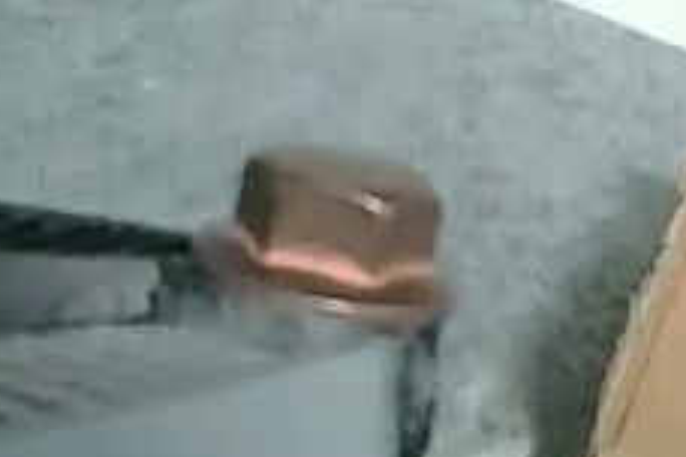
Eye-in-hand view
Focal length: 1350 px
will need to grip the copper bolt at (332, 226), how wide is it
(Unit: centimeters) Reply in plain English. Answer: From the image, the width of the copper bolt at (332, 226) is estimated at 1.8 cm.
